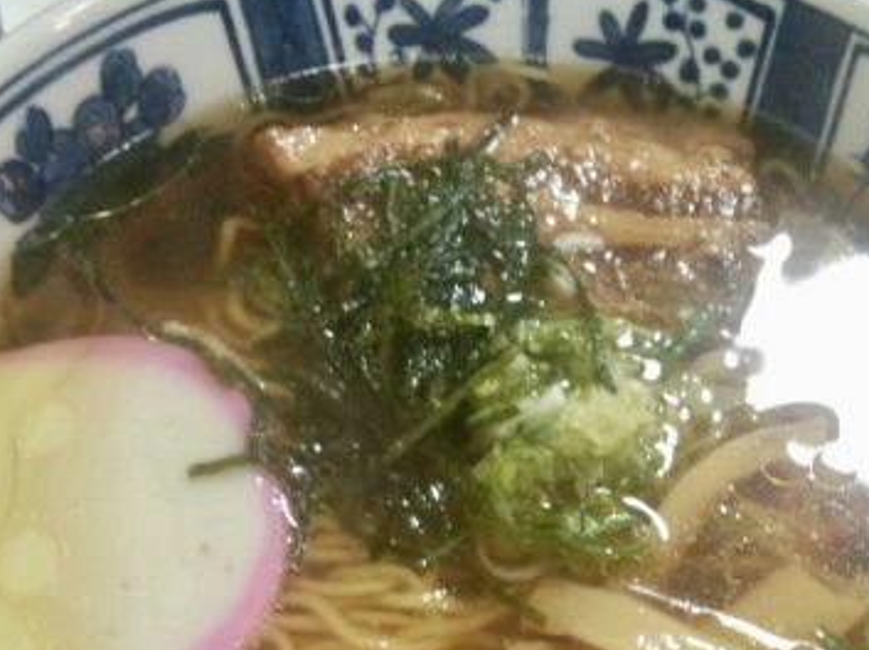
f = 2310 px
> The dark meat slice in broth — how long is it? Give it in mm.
approx. 74 millimetres
